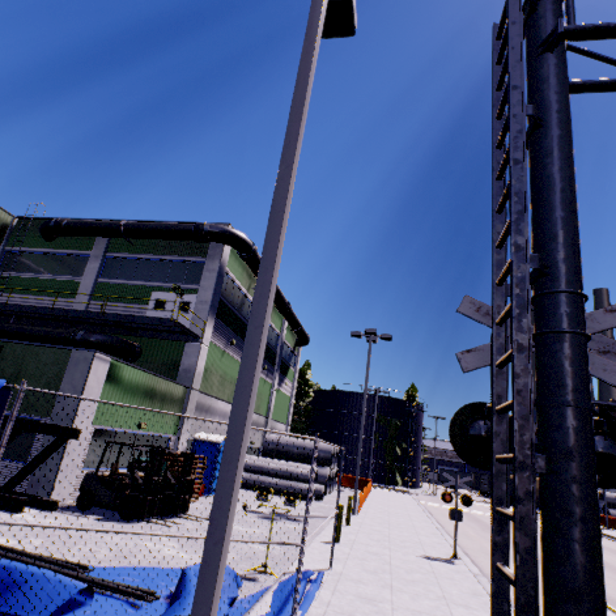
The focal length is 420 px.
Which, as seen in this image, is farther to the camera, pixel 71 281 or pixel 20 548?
pixel 71 281

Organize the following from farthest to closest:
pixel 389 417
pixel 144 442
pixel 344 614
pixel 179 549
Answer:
pixel 389 417, pixel 144 442, pixel 179 549, pixel 344 614

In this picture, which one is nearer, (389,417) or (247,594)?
(247,594)

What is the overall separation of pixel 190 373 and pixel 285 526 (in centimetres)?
941

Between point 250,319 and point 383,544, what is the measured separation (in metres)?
14.4

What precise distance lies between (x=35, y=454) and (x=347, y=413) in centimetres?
5152

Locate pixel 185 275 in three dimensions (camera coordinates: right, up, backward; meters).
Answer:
(-7.44, 1.96, -24.85)

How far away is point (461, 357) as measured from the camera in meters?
4.81

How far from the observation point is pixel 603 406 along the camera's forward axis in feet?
16.6

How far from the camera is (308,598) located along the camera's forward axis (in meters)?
8.38

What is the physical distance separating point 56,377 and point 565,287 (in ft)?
52.2

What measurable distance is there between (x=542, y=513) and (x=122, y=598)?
266 inches

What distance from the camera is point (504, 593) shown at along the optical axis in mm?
3876

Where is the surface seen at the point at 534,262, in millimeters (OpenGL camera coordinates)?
(2163, 440, -4101)

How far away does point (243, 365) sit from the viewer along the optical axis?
4.20m

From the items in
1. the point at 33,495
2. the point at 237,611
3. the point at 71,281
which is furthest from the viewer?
the point at 71,281

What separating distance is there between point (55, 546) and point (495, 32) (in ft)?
43.2

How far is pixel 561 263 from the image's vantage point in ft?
13.9

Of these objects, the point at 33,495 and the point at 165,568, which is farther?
the point at 33,495

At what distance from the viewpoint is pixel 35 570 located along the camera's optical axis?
6327 millimetres

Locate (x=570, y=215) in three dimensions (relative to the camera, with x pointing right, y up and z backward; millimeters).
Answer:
(2686, 953, -4390)

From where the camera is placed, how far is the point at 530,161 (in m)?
4.89

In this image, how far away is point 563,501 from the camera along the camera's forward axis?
11.7ft
